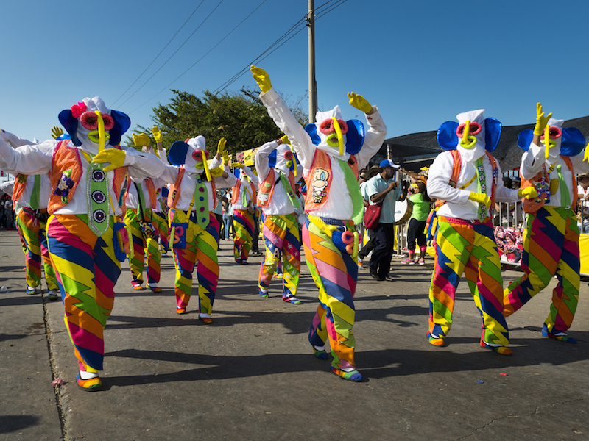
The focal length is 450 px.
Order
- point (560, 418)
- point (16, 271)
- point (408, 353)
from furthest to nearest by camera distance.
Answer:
1. point (16, 271)
2. point (408, 353)
3. point (560, 418)

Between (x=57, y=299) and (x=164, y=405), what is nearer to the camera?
(x=164, y=405)

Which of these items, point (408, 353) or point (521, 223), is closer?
point (408, 353)

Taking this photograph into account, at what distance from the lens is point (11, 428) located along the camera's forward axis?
2.57m

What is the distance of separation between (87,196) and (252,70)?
152 cm

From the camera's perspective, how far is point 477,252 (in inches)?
156

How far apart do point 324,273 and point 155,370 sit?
1.53 m

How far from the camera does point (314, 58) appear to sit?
42.6ft

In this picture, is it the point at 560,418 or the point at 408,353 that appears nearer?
the point at 560,418

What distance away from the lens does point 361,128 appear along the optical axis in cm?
353

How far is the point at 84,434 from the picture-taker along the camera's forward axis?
2.51 metres

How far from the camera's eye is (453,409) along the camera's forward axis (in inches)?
112

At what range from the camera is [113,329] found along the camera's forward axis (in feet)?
15.5

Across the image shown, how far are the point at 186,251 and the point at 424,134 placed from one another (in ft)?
42.4

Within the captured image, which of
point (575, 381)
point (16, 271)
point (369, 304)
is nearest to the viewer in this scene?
point (575, 381)

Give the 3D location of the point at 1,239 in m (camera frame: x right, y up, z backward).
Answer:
(-11.54, -0.74, -17.71)

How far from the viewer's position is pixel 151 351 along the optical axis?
396 centimetres

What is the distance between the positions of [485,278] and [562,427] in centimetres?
148

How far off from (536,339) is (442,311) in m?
1.05

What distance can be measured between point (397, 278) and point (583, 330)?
347 centimetres

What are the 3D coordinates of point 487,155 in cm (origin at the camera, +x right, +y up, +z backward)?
(178, 60, -416)

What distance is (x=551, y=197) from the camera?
4289 mm

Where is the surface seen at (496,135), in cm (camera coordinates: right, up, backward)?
(185, 78, -412)
